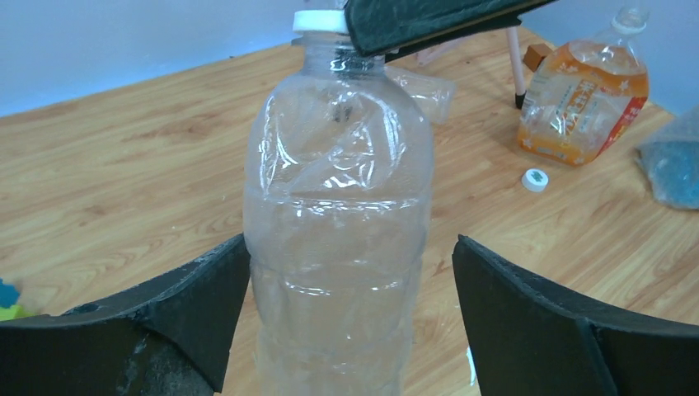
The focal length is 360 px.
**Question:** Determine whether the bottle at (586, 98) lies to the left or right of the gripper fingers in image coordinates.
**Answer:** right

**Question:** Right or left — which way should the gripper go to back away from the white cap at (535, 179)?
**Answer:** left

**Question:** To get the bottle onto the white cap at (535, 179), is the required image direction down or up?
**Answer:** down

